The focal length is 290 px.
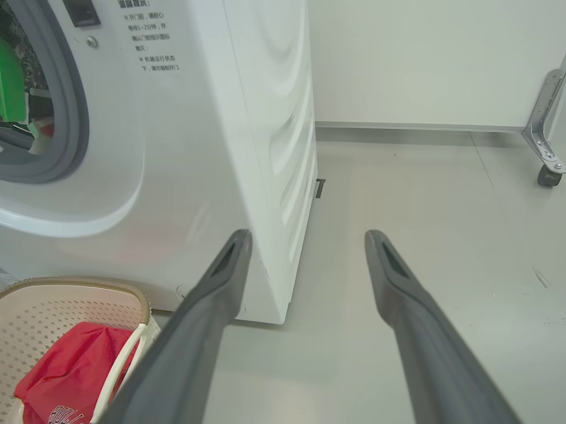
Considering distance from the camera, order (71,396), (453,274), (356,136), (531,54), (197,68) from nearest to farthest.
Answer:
1. (197,68)
2. (71,396)
3. (453,274)
4. (531,54)
5. (356,136)

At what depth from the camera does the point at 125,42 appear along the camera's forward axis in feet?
0.708

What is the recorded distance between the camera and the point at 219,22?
231 millimetres

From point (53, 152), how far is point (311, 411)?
469 millimetres

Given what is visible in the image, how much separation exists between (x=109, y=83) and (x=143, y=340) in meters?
0.298

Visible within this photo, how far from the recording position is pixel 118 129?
0.954ft

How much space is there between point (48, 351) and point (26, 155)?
31.2 centimetres

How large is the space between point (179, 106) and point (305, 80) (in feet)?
1.402

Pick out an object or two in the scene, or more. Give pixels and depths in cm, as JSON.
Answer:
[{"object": "grey gasket", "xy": [73, 118], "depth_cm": 29.0}, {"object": "caster", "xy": [548, 175], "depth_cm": 67.4}, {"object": "white panel", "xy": [438, 59], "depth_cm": 70.4}]

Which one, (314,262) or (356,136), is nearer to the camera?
(314,262)

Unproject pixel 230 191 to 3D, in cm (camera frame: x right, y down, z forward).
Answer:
(-5.3, -2.1, 29.4)

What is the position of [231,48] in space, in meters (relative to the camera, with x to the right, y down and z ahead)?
(-0.044, -0.139, 0.254)

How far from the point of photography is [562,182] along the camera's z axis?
0.709m

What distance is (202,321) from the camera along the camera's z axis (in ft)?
0.236

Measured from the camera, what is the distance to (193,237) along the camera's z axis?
35.5cm

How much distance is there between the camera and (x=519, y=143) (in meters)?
0.852

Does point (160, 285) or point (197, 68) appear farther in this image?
point (160, 285)

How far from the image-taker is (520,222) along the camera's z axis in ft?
2.057
